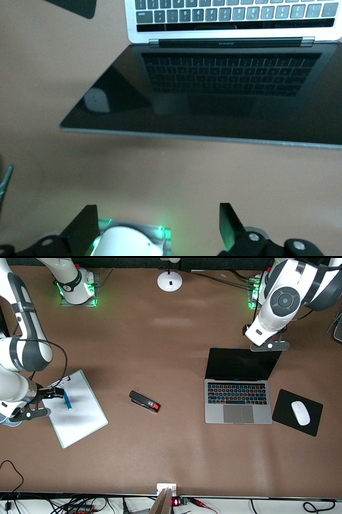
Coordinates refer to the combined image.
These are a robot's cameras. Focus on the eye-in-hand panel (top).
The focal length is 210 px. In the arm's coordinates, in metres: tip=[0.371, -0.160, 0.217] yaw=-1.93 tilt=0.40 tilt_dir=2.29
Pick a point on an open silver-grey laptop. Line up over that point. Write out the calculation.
Open silver-grey laptop: at (224, 80)
Spot straight below the gripper: (191, 112)
Error right in the picture: about 0.047 m
Error up in the picture: about 0.077 m
Picture right, in the arm's axes = (cos(yaw), sin(yaw)) = (cos(-1.93), sin(-1.93)) = (-0.352, -0.936)
Picture up, in the arm's axes = (-sin(yaw), cos(yaw)) = (0.936, -0.352)
Move = error right * picture right + error up * picture up = 0.047 * (-0.352, -0.936) + 0.077 * (0.936, -0.352) = (0.056, -0.071) m
Target = tip + move = (0.371, -0.160) + (0.056, -0.071) = (0.427, -0.231) m
Distance to move = sqrt(0.056^2 + (-0.071)^2) = 0.090 m
Lined up before moving (within 0.02 m)? 0.090 >= 0.02, so no
